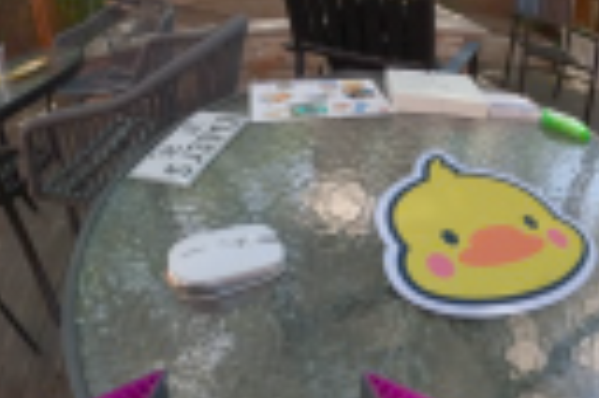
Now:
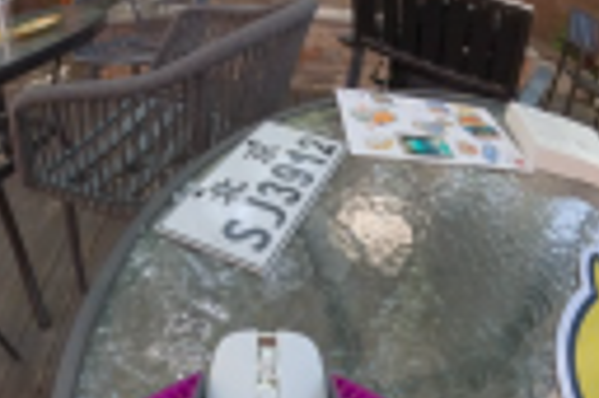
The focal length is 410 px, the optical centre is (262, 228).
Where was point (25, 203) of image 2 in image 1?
[34, 225]
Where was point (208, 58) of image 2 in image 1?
[163, 77]
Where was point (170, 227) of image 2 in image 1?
[136, 173]
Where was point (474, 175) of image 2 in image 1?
[340, 122]
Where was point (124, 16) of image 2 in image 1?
[100, 51]
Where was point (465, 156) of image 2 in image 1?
[337, 112]
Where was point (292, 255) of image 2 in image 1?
[204, 176]
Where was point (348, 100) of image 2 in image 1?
[258, 89]
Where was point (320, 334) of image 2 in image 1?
[215, 209]
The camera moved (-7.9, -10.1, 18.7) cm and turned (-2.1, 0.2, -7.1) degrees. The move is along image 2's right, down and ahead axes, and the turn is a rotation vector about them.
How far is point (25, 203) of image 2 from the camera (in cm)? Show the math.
Match in image 1: (34, 225)
Lens distortion: too large to triangulate
Depth ≈ 151.3 cm
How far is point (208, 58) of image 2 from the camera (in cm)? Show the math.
Match in image 1: (163, 77)
Lens distortion: too large to triangulate
Depth ≈ 53.1 cm
